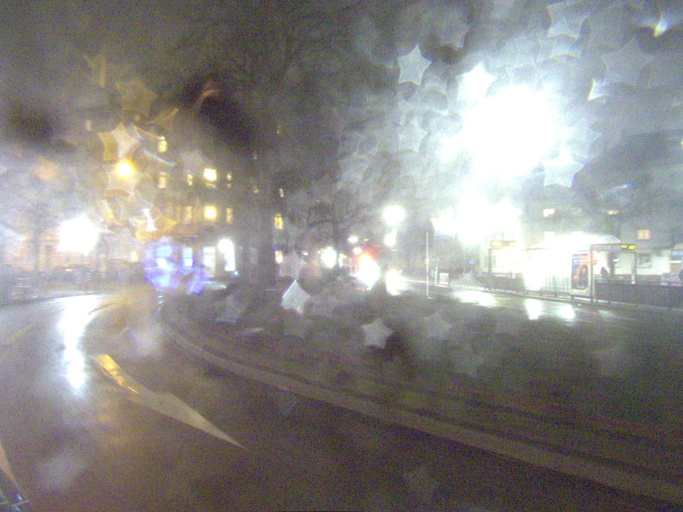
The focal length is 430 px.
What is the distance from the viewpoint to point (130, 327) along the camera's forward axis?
10.5 metres

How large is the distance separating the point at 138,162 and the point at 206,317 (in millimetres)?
40494

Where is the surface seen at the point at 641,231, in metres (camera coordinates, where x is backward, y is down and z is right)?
(-51.83, -2.76, 35.24)

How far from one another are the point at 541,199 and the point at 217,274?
41.1 metres

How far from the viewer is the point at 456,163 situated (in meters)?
7.37

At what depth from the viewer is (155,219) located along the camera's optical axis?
4299cm

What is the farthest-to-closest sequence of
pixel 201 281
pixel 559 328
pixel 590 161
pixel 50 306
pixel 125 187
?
1. pixel 590 161
2. pixel 125 187
3. pixel 201 281
4. pixel 50 306
5. pixel 559 328

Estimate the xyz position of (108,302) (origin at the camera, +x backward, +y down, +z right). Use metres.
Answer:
(-17.08, 1.84, -9.59)

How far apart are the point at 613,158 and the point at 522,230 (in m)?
13.5

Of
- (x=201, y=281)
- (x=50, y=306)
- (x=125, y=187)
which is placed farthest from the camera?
(x=125, y=187)

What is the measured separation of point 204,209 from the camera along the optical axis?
41519 mm

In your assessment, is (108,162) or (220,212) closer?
(220,212)

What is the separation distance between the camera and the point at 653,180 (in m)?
51.0

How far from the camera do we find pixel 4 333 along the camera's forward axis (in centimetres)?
899

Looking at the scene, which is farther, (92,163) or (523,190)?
(523,190)

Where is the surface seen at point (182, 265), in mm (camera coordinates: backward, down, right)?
(-42156, 935, -16034)

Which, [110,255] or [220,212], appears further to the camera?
[110,255]

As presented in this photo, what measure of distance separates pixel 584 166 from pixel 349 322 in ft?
199

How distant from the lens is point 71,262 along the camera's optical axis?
4577cm

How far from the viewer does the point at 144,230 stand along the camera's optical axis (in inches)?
1698

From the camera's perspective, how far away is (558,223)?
55.2 meters

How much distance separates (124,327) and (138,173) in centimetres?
3814

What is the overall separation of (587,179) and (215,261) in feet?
150
